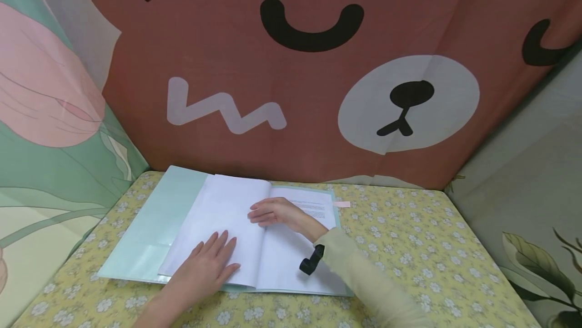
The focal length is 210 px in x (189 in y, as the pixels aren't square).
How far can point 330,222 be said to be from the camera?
1.922 ft

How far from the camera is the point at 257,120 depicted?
53.0 centimetres

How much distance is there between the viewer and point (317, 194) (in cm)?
66.4

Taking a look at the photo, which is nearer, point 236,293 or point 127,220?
point 236,293

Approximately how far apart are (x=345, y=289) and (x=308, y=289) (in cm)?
7.6

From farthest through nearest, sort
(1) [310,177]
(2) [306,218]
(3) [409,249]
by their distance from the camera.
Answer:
1. (1) [310,177]
2. (3) [409,249]
3. (2) [306,218]

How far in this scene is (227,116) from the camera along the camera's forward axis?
0.522 metres

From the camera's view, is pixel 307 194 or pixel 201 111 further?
pixel 307 194

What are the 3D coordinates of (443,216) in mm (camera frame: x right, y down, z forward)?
(456, 171, 635)

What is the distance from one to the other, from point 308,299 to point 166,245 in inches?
12.72

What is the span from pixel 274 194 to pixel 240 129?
23.0 cm

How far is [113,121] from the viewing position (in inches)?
22.17

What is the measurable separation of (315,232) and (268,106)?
327 millimetres

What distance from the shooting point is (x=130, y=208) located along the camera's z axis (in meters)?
0.592

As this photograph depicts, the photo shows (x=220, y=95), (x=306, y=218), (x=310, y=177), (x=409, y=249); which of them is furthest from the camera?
(x=310, y=177)

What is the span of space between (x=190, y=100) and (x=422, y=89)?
53.9 centimetres

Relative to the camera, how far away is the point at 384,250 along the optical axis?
1.768 feet

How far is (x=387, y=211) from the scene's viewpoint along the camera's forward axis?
0.639 m

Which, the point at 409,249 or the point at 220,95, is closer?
the point at 220,95

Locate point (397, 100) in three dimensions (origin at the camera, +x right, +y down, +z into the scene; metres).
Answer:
(0.258, -0.167, 0.512)

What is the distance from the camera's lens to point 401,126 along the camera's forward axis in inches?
22.23

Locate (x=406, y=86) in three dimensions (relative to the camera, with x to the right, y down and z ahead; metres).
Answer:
(0.268, -0.197, 0.490)

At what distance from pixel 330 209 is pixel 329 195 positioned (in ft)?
0.200
